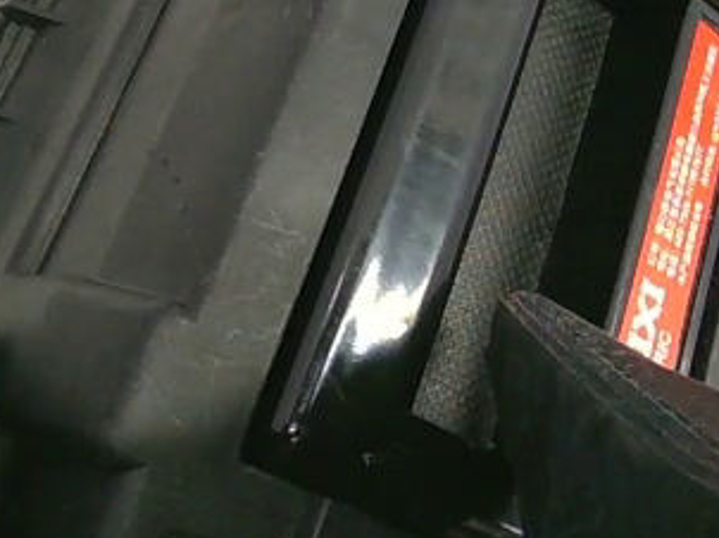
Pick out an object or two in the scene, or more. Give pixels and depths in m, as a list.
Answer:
- recessed handle (491, 191): 0.158 m

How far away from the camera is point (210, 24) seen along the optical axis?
0.484 feet

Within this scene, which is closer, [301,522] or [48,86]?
[301,522]

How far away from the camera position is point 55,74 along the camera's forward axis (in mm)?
169

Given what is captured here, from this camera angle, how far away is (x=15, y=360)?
0.13 meters

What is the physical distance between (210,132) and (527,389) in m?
0.06

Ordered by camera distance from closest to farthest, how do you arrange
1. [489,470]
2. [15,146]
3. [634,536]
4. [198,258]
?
[634,536] < [198,258] < [489,470] < [15,146]

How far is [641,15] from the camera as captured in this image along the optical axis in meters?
0.18

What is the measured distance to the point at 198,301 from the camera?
122 mm

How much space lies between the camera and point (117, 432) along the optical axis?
0.12 metres

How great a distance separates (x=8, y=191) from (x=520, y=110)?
92mm

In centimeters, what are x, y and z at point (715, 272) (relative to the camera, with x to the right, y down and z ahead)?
(6.3, 0.0, 17.5)

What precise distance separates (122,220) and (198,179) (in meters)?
0.02

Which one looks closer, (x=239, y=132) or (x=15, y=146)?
(x=239, y=132)

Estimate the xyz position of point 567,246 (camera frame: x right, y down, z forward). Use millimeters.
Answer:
(36, -4, 168)

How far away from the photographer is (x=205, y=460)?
12.1 cm

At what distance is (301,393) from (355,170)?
0.03 meters

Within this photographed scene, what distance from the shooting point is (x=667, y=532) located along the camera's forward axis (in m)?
0.09
